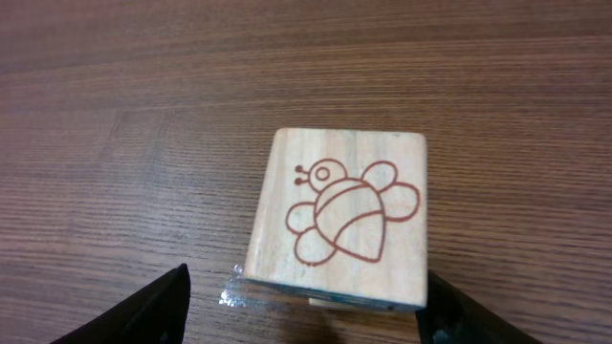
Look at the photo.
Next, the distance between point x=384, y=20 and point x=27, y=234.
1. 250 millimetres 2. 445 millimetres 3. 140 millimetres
1

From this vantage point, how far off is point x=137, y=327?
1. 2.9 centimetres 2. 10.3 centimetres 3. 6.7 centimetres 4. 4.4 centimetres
3

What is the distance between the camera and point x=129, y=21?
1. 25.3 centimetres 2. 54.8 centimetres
1

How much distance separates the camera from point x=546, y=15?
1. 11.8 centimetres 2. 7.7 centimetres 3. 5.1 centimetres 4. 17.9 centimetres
4

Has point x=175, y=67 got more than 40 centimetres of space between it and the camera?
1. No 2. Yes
1

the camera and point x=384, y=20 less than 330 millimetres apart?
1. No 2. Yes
2

